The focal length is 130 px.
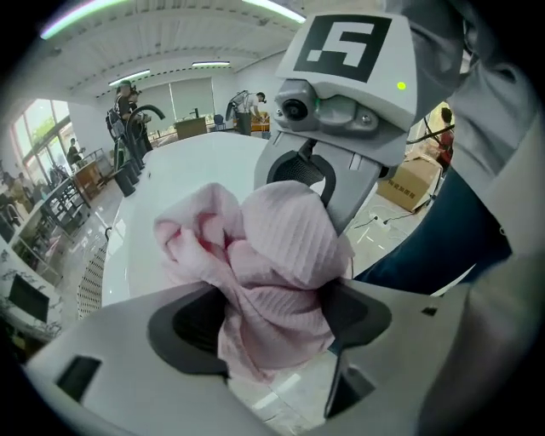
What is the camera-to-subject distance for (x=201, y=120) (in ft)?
5.08

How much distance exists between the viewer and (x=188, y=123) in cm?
146.6

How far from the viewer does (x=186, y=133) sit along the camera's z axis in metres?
1.54

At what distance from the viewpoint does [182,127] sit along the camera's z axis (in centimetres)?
144.5

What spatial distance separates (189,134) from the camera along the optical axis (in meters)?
1.57
